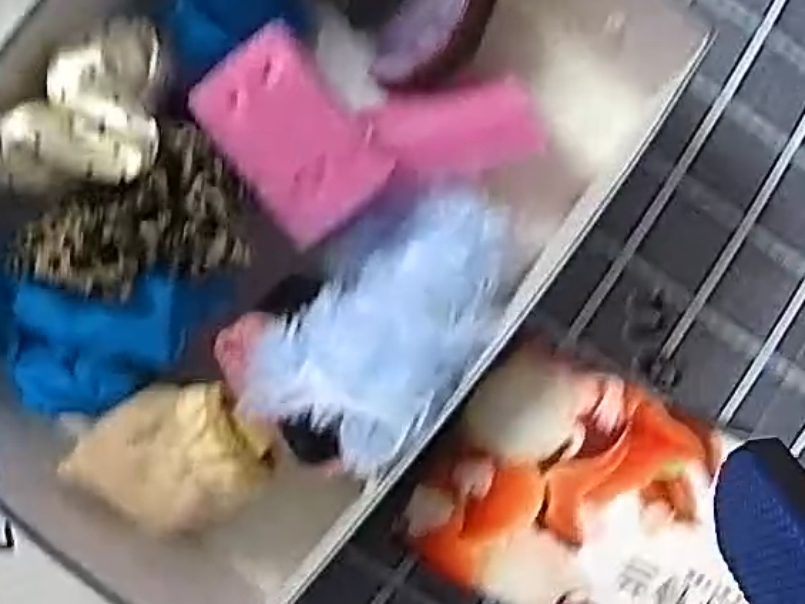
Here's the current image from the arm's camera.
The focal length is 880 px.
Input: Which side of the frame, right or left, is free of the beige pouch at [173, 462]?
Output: Right.
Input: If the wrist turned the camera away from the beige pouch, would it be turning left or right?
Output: Right.
